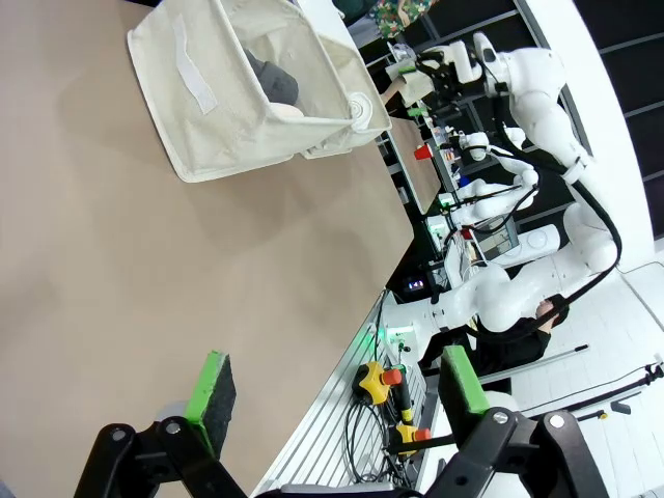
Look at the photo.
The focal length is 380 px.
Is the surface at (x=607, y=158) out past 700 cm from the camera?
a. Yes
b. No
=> b. No
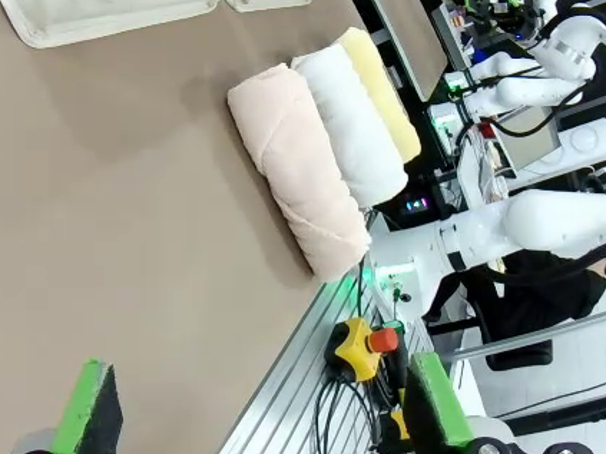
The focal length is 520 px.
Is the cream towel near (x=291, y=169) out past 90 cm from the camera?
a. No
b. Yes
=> a. No
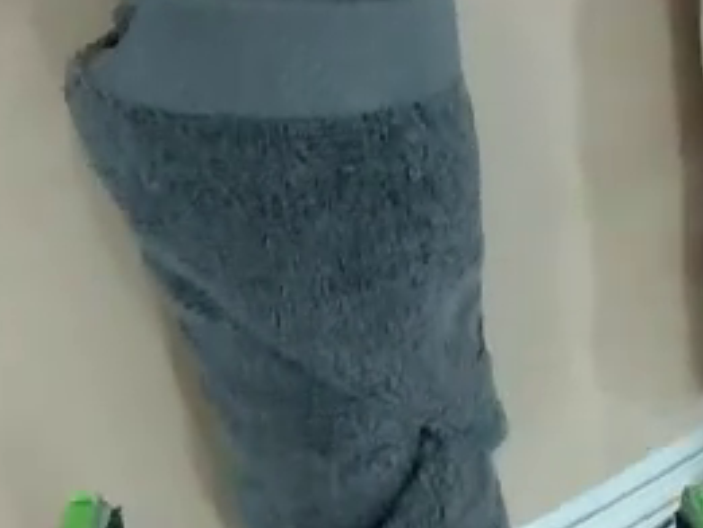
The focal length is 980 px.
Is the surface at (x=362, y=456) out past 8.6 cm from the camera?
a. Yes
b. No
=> a. Yes
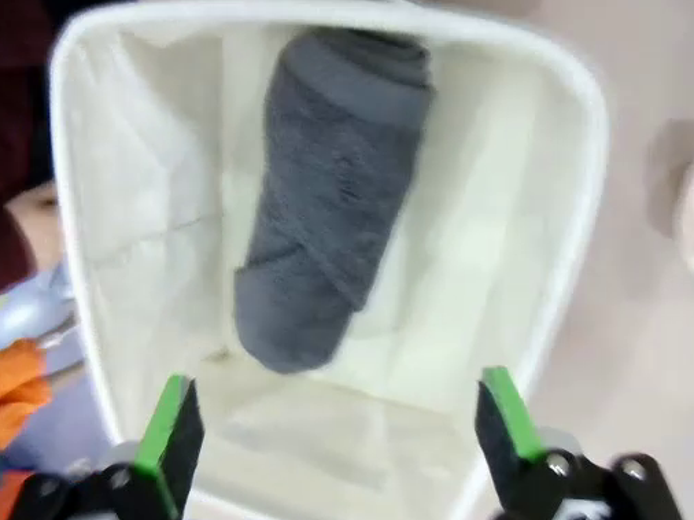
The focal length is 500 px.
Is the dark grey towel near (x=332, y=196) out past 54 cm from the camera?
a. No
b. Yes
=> a. No
